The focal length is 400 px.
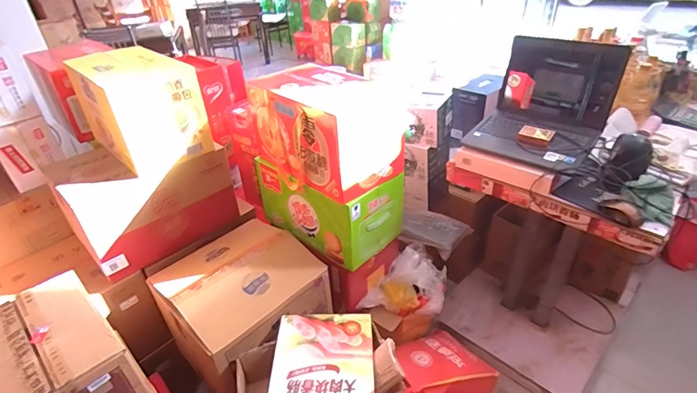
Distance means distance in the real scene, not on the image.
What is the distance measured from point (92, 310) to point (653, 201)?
1.348 metres

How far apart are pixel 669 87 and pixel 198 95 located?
5.740ft

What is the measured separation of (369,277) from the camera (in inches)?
52.03

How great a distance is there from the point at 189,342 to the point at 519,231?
1303 mm

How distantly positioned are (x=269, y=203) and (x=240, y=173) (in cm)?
48.6

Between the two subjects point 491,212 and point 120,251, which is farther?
point 491,212

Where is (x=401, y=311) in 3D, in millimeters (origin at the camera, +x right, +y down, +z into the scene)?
(176, 381, 1324)

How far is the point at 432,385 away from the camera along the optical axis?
1.133m

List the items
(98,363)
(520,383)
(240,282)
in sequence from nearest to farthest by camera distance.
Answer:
(98,363)
(240,282)
(520,383)

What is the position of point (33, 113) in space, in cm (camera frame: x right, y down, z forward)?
(-95.2, -25.0, 120.1)

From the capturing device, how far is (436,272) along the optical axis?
1386 mm

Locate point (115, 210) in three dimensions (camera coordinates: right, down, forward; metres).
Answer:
(-0.682, 0.040, 1.165)

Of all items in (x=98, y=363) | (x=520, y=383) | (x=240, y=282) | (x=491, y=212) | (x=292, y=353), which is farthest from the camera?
(x=491, y=212)

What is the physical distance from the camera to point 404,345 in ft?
4.451

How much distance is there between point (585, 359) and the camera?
59.48 inches

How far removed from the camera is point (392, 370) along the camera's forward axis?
911 mm

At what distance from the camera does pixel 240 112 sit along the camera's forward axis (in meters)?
1.580

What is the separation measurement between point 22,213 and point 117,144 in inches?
15.26

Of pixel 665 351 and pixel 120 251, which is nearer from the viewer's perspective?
pixel 120 251

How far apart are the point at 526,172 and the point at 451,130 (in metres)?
0.543

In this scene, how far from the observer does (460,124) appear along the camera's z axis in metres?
1.593

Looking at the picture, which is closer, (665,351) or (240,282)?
(240,282)

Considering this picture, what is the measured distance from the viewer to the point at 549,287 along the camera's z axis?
1568mm
